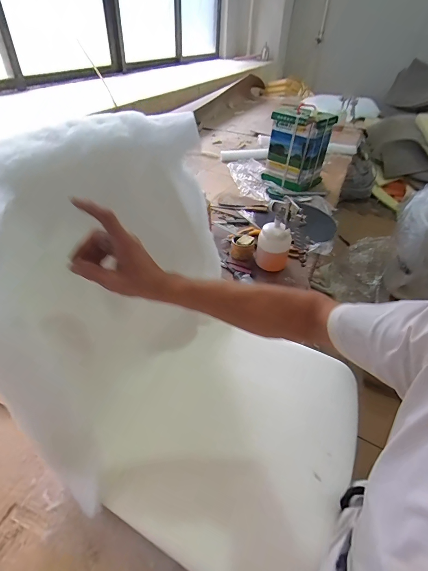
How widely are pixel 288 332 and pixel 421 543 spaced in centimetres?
26.3

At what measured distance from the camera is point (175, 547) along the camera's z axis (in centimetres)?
45.4

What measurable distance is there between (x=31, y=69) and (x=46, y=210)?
2.482m

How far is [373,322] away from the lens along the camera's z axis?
1.105 ft

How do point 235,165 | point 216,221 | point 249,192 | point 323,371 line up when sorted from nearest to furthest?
point 323,371 → point 216,221 → point 249,192 → point 235,165

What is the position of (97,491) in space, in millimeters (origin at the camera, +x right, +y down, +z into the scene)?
(-188, 330, 498)

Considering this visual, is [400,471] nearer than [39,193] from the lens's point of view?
Yes

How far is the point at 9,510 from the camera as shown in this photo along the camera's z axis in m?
0.532

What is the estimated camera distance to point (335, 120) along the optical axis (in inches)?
55.18

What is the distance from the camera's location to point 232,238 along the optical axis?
1.103 m

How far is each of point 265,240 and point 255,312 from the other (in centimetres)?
62.0

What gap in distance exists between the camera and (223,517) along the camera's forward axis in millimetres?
483

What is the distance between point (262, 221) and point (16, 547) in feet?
3.760

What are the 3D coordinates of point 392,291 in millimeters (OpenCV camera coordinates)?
(1028, 34, 1787)

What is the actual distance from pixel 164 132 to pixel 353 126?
236.9 cm

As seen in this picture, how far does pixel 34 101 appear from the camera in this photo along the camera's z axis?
5.635 ft

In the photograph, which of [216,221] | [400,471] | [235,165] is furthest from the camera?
[235,165]

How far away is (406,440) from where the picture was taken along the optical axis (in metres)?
0.284

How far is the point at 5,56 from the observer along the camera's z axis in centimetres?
166.8

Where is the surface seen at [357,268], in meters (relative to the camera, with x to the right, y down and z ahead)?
(0.903, -0.106, 1.954)

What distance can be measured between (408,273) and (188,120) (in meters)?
1.673

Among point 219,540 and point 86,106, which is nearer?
point 219,540
